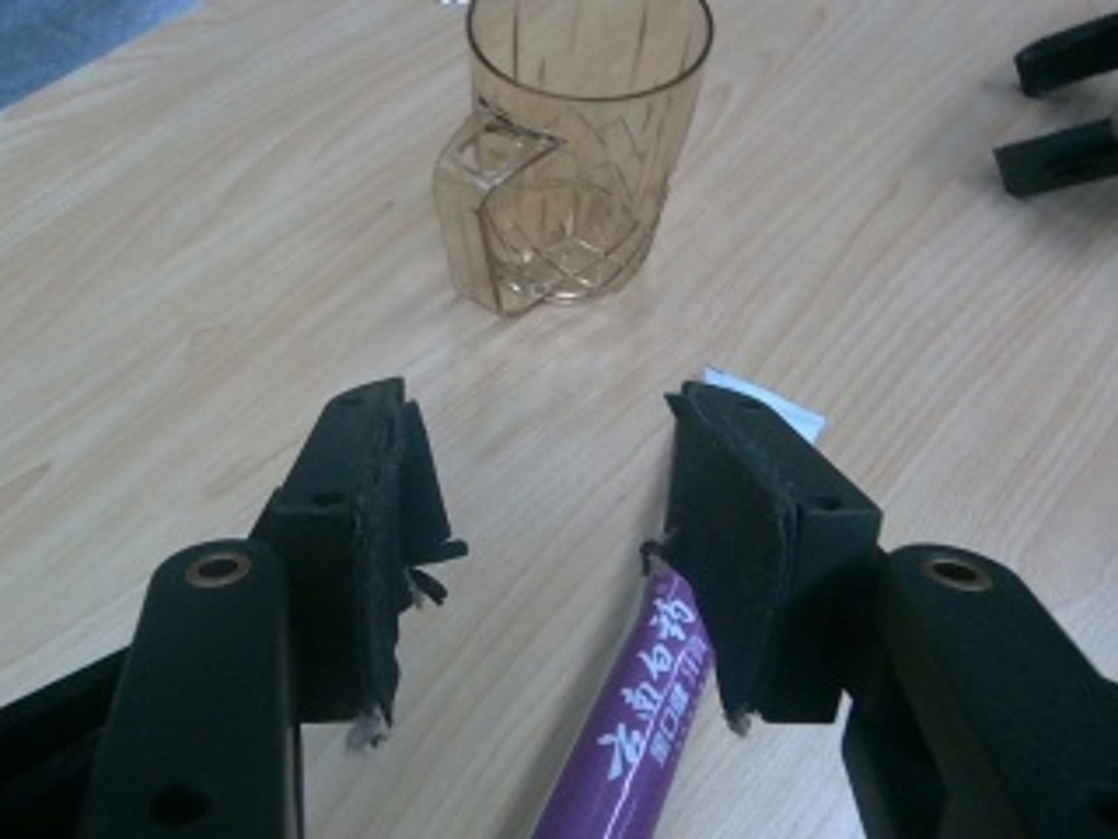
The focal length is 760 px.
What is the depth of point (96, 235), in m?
0.334
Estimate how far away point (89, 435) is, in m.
0.285
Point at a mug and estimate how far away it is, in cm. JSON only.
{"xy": [581, 148], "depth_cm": 23.6}
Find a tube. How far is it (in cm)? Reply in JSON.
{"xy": [630, 718], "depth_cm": 20.3}
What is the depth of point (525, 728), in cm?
23.0
